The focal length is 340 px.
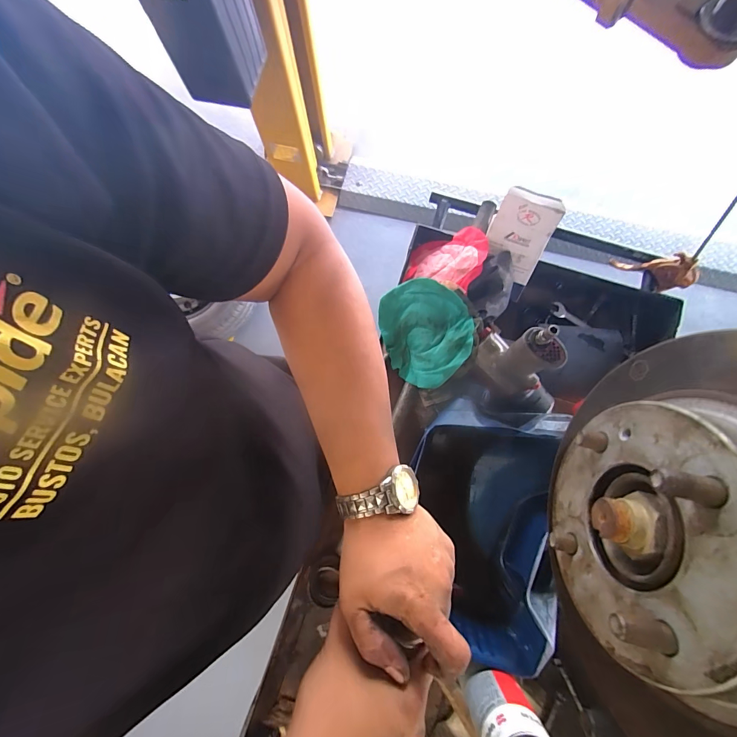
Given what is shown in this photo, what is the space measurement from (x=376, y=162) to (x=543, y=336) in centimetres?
170.0

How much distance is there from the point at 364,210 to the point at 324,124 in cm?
39.1

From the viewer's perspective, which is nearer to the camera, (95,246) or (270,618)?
(95,246)

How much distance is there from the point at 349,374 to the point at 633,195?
149.4 cm

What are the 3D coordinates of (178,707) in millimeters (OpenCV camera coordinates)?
(-231, 413, 414)

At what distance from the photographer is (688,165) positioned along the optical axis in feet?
3.533

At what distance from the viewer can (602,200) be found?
129.9 centimetres

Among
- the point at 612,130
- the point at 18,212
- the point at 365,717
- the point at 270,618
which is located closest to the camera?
the point at 18,212

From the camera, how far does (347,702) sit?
0.229 m

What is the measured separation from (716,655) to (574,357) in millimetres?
502

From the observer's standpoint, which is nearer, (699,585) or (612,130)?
(699,585)

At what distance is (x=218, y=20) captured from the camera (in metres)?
0.704

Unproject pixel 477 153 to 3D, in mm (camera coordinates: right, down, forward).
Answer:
(459, -906, 1431)

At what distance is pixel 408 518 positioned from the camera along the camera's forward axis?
283 mm

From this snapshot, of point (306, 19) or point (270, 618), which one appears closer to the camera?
point (270, 618)

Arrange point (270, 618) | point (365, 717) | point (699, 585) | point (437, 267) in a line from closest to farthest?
1. point (699, 585)
2. point (365, 717)
3. point (270, 618)
4. point (437, 267)

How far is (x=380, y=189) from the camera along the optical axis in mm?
1525

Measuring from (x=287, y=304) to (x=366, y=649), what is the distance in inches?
10.33

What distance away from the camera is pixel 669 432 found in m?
0.174

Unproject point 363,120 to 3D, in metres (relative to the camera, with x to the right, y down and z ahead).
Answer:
(-0.024, -1.154, 1.582)

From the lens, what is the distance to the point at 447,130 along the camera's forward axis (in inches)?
55.92

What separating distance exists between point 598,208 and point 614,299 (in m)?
1.022

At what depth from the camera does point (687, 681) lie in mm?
142
